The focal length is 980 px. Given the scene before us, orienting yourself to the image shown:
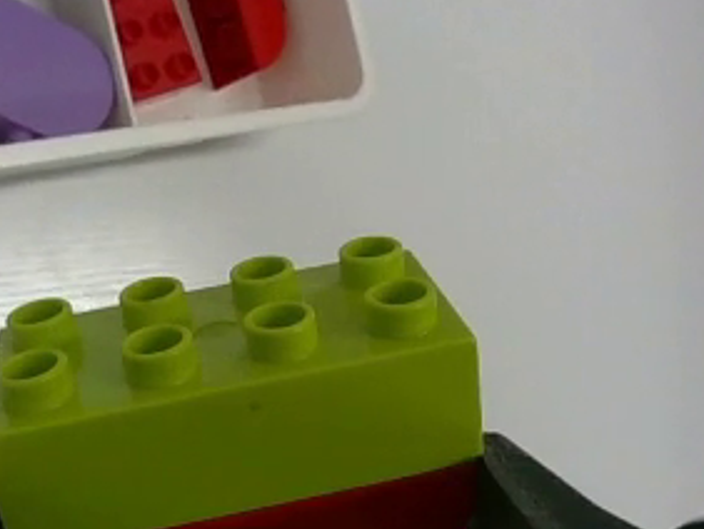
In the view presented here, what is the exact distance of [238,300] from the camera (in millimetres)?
137

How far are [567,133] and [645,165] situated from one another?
66mm

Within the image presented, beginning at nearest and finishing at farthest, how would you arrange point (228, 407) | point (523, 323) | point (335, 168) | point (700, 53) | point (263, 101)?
point (228, 407) < point (263, 101) < point (335, 168) < point (523, 323) < point (700, 53)

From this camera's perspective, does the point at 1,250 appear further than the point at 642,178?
No

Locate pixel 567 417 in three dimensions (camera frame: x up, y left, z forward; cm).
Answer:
(-7.9, -11.0, 50.4)

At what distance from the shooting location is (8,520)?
0.392ft

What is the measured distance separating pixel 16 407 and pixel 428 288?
5.5 centimetres

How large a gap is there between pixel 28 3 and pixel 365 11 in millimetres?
162

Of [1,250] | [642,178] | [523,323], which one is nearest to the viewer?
[1,250]

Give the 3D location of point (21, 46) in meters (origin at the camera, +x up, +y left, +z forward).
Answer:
(0.069, 0.105, 0.310)

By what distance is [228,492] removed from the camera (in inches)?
4.88

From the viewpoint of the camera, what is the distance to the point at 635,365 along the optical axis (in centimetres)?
54.4

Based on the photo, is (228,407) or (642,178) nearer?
(228,407)

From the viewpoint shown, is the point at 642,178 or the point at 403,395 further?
the point at 642,178

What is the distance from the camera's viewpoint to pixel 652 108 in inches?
22.76

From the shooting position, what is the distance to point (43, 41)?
0.314 m

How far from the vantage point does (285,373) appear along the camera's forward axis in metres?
0.120

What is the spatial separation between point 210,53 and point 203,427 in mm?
284

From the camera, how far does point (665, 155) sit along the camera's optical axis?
1.905 feet

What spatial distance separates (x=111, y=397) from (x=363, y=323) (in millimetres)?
34

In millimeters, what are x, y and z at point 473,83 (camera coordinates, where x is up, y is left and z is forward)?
(88, -58, 488)

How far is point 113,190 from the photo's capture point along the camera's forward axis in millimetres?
362

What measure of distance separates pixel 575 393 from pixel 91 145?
1.010 ft
